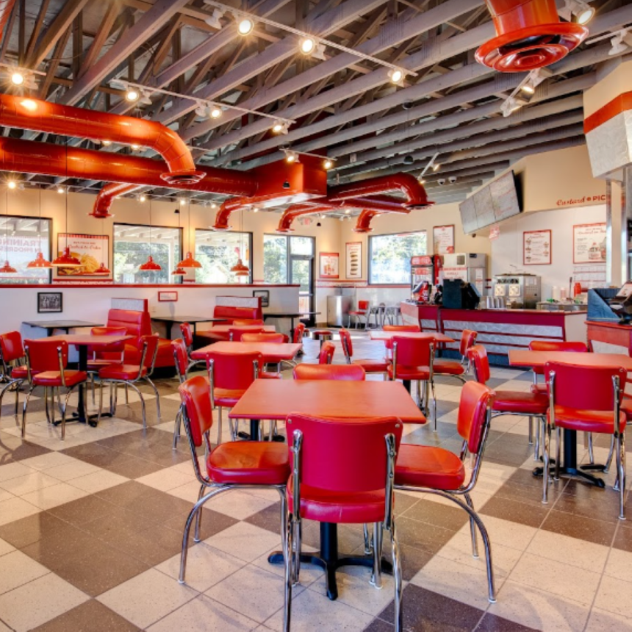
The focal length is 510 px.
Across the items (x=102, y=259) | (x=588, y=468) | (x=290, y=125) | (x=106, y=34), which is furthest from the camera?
(x=102, y=259)

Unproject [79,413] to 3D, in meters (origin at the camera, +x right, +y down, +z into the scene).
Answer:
(-2.37, 0.98, 5.13)

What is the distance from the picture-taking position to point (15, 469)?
3803 millimetres

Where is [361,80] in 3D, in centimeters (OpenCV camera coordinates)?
(52, -267, 579)

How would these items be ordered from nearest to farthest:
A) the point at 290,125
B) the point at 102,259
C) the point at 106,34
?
1. the point at 106,34
2. the point at 290,125
3. the point at 102,259

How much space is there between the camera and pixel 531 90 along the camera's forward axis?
223 inches

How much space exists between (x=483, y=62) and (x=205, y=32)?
4.39 metres

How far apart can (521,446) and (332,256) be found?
1269cm

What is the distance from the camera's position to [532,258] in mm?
10750

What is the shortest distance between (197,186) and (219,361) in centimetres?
547

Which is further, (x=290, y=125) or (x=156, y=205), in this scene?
(x=156, y=205)

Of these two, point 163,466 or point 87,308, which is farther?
point 87,308

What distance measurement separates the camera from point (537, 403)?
3.62m

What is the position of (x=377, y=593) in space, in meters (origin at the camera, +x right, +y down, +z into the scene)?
(0.27, 1.22, 2.25)

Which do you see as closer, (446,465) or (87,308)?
(446,465)

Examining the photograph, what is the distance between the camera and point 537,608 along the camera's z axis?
214 centimetres

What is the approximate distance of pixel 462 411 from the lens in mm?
2502

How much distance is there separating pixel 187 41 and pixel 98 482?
207 inches

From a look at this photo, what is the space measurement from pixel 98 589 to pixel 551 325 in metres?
7.15

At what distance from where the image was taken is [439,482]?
2.20m

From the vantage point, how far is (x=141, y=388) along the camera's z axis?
689 cm

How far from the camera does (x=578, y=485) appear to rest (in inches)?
138

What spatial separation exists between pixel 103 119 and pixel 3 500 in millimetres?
4305
